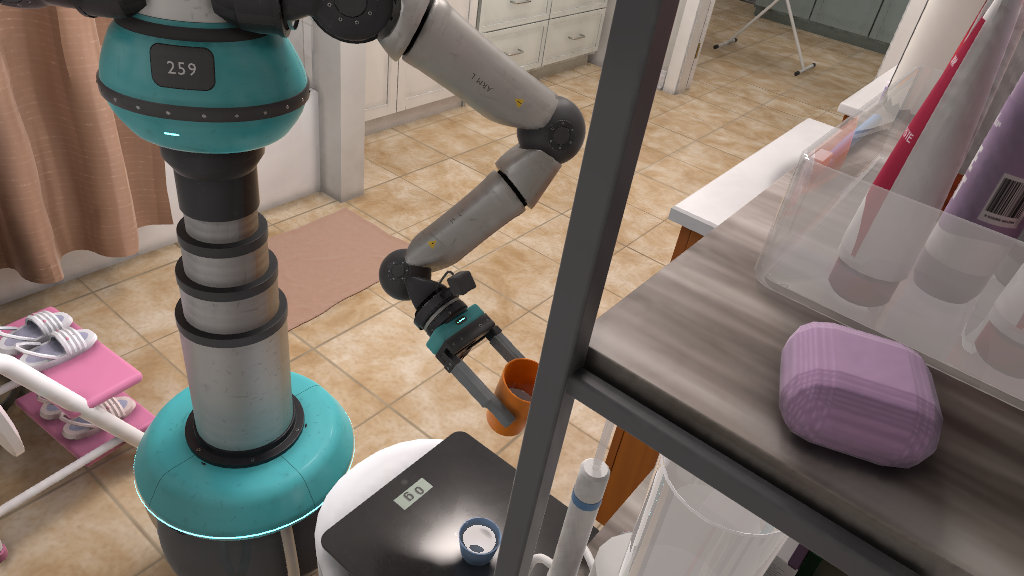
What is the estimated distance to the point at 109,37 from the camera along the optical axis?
0.78 metres

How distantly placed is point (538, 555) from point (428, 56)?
56.6 centimetres

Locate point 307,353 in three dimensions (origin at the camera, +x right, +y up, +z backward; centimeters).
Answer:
(-57.0, -18.3, -195.0)

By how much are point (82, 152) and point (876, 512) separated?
198.6 centimetres

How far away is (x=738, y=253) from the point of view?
40.5 centimetres

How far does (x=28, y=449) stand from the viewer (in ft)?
5.17

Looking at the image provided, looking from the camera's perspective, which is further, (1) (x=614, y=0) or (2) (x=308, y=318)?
(1) (x=614, y=0)

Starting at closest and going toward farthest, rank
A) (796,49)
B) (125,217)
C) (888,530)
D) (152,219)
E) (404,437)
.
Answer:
1. (888,530)
2. (404,437)
3. (125,217)
4. (152,219)
5. (796,49)

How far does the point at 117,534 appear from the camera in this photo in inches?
56.68

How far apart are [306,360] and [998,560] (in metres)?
1.83

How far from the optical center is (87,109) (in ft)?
5.59

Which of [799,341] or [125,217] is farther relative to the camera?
[125,217]

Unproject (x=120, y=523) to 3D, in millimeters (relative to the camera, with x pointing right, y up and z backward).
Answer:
(-817, -492, -1460)

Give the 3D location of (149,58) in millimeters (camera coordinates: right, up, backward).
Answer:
(-395, 250, -762)

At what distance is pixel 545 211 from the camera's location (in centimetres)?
279.9

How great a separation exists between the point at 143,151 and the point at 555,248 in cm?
136.6

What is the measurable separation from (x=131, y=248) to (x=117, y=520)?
808mm

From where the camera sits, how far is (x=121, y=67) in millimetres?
775

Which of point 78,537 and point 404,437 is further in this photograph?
point 404,437

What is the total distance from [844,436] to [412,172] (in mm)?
2753

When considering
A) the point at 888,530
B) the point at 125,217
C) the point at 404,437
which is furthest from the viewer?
the point at 125,217

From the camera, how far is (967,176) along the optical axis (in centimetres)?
36.2

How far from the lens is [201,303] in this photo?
3.204 ft
